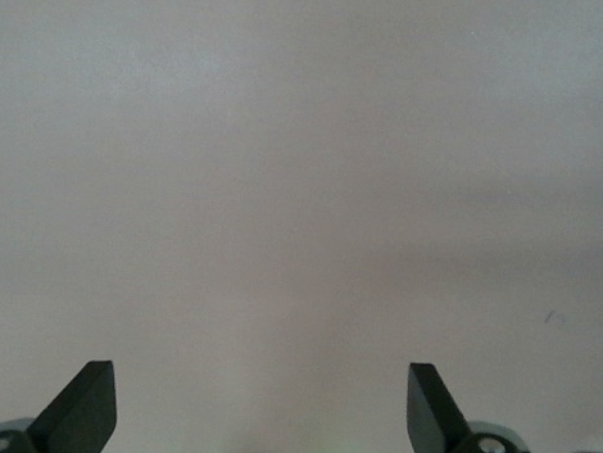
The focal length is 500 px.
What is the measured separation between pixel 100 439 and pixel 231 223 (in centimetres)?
51.4

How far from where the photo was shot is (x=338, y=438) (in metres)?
0.714

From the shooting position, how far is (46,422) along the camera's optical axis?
4.61 inches

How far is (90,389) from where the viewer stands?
0.133 m

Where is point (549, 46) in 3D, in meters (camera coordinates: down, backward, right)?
(-0.218, -0.594, 0.300)

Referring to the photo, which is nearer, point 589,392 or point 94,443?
point 94,443

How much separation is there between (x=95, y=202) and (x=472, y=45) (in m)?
0.519

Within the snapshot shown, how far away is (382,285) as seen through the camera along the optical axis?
0.665 meters

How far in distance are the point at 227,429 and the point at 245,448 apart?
39mm

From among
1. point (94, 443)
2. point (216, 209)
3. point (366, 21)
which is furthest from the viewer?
point (216, 209)

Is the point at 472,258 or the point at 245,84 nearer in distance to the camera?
the point at 245,84

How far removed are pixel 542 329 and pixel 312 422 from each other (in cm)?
33.8

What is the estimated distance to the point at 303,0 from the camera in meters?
0.588

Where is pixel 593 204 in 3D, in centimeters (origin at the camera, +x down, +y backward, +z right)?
(-2.8, -63.3, 37.1)

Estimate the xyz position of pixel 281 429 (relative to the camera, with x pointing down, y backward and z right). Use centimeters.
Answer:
(28.6, -71.4, -2.8)

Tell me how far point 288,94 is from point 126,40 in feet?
0.699

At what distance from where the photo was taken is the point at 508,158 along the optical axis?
0.624 metres

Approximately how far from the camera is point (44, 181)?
2.126 feet

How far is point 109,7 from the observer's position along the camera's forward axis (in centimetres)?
59.7

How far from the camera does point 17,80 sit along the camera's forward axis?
62.1 centimetres

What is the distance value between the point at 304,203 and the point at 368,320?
181 mm

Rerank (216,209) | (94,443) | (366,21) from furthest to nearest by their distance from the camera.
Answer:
(216,209), (366,21), (94,443)

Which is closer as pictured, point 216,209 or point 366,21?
point 366,21
